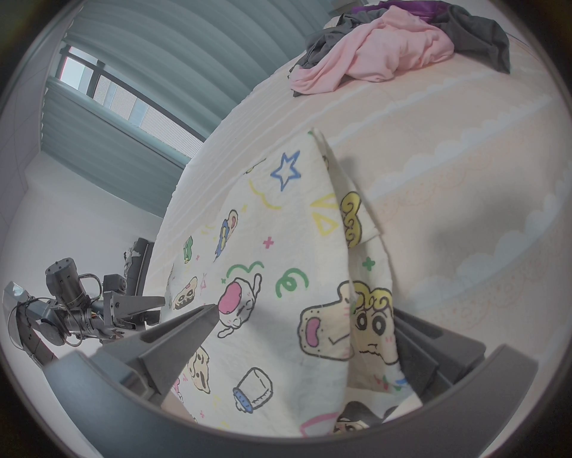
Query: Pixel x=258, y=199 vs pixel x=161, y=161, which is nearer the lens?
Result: pixel x=258, y=199
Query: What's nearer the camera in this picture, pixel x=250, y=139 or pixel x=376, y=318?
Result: pixel x=376, y=318
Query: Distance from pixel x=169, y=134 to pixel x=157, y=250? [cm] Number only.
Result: 138.3
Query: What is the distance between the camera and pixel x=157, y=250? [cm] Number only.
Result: 61.8
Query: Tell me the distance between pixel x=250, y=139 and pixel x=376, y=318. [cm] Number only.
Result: 36.3
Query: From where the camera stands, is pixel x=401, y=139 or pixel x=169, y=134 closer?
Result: pixel x=401, y=139
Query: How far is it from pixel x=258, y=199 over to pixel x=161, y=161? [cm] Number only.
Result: 200.7
